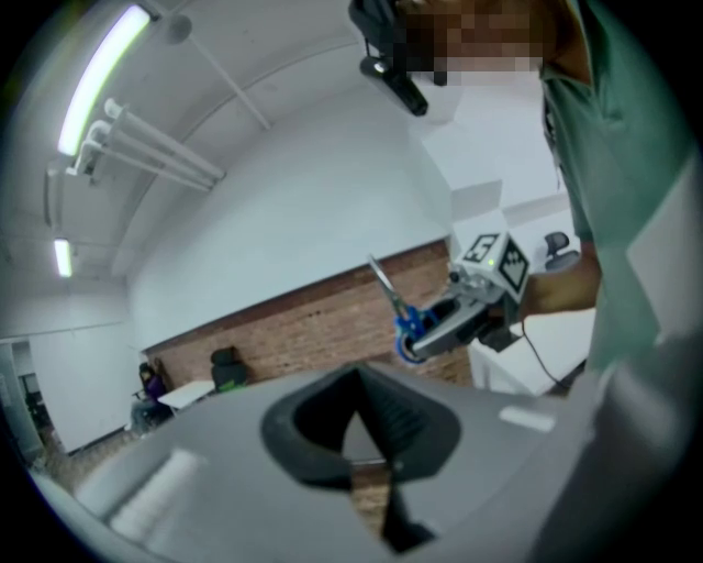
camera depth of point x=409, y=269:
1.134 m
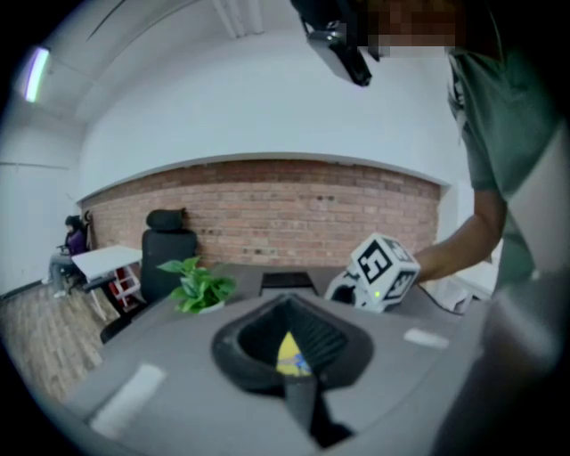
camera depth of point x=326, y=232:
0.826 m
